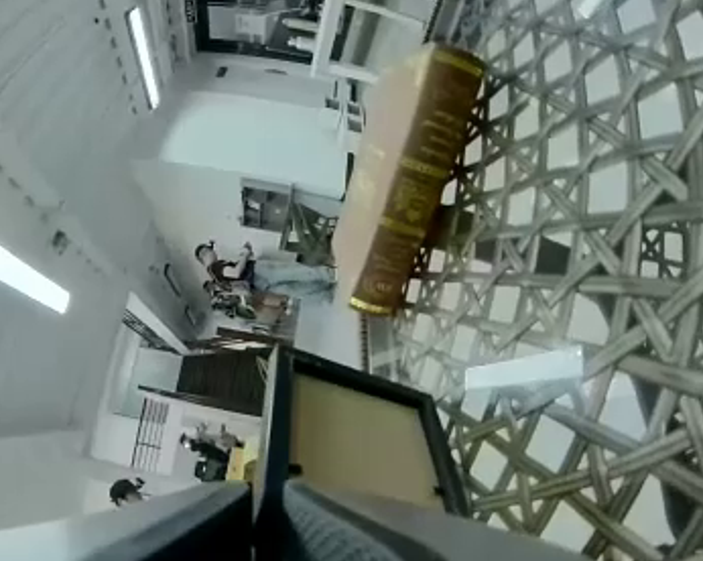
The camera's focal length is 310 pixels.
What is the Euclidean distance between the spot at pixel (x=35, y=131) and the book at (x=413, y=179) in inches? about 117.1 in
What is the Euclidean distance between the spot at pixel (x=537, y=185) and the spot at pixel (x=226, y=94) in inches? about 185.3 in
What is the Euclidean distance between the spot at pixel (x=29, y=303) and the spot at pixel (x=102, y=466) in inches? about 83.6 in
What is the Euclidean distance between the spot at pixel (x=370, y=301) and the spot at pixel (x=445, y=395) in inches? about 4.2 in
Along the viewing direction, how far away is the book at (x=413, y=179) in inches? about 9.0 in
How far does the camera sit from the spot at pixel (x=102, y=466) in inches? about 91.3 in
